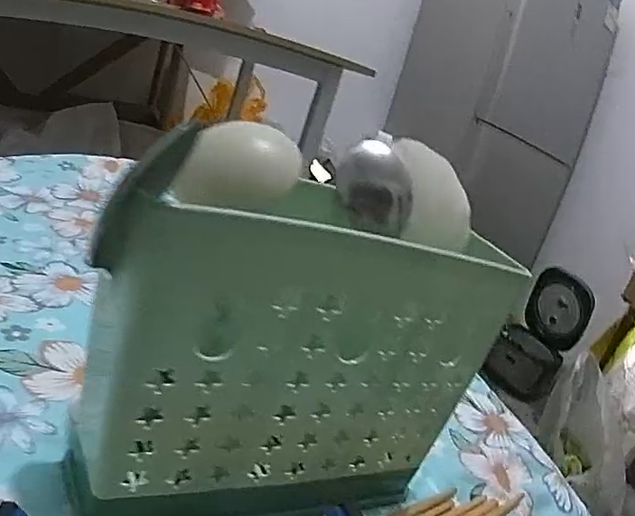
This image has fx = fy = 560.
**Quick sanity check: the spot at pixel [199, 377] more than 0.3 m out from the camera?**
no

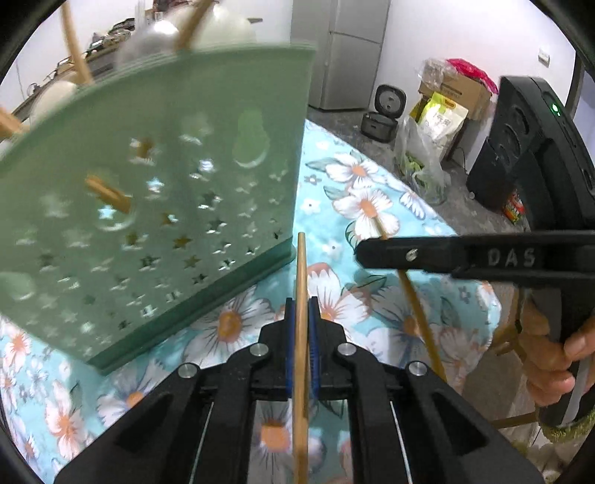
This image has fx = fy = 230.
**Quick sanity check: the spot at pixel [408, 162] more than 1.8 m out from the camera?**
no

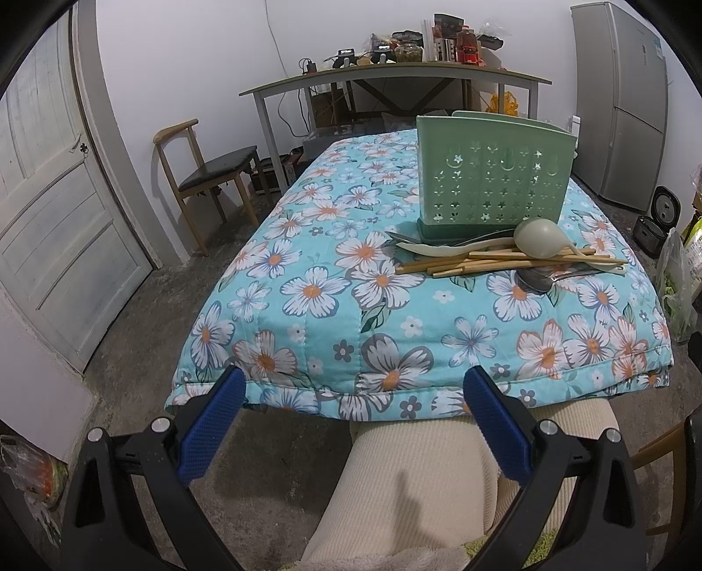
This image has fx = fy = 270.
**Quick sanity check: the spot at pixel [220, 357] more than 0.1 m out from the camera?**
yes

